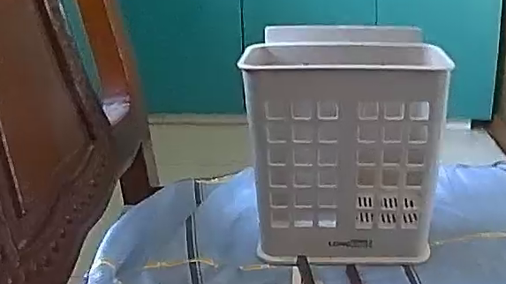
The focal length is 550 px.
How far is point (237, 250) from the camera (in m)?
0.422
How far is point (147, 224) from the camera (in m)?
0.437
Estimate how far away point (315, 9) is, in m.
1.524
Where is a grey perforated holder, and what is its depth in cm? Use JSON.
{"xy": [344, 157], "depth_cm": 36.5}
